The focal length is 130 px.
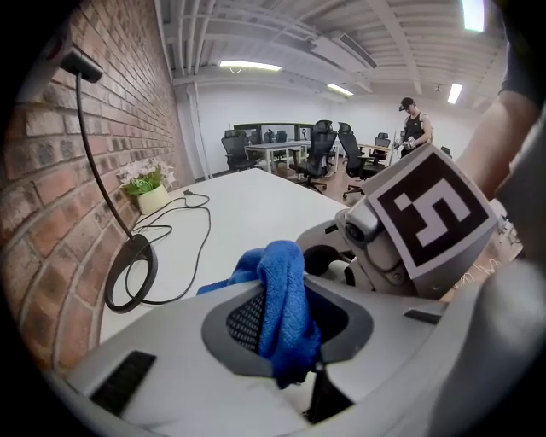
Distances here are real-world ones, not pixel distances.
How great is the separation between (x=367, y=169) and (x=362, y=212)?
1.956m

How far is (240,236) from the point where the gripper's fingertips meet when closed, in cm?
17.0

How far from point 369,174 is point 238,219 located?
6.327ft

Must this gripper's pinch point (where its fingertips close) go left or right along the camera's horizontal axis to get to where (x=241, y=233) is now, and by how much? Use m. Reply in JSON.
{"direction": "left", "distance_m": 0.096}

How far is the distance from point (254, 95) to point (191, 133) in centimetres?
197.0

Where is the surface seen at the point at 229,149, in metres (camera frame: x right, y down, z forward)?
(-1.123, -1.302, 2.382)

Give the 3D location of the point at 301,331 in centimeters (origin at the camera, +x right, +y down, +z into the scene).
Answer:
(1.2, 8.1, 6.8)

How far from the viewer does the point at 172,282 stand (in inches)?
6.14

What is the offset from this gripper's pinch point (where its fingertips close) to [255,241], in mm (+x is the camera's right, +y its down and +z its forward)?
(-61, 2, 127)

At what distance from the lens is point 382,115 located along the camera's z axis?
2.850 metres

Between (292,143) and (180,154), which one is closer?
(180,154)

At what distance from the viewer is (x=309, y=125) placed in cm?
389.9

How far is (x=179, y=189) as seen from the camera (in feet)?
1.690

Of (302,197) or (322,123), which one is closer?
(302,197)

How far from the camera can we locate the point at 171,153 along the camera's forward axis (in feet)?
3.657

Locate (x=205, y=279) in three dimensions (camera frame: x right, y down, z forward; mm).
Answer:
(-121, 104, 168)

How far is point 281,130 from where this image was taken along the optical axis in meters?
3.601

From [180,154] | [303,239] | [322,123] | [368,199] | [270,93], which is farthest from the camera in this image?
[270,93]

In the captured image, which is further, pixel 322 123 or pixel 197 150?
pixel 197 150

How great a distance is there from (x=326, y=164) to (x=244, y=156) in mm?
1820

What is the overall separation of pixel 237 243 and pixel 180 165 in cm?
210.1

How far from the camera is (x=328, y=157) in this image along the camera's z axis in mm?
1755

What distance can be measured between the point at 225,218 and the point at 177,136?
258.1cm

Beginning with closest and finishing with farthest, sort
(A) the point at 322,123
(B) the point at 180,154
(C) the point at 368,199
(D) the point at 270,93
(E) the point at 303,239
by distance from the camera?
1. (C) the point at 368,199
2. (E) the point at 303,239
3. (A) the point at 322,123
4. (B) the point at 180,154
5. (D) the point at 270,93

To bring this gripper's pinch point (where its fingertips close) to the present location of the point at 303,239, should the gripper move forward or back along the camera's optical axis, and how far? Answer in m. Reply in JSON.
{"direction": "forward", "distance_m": 0.030}

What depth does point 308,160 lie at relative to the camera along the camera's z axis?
5.823 feet

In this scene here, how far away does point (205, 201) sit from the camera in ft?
1.299
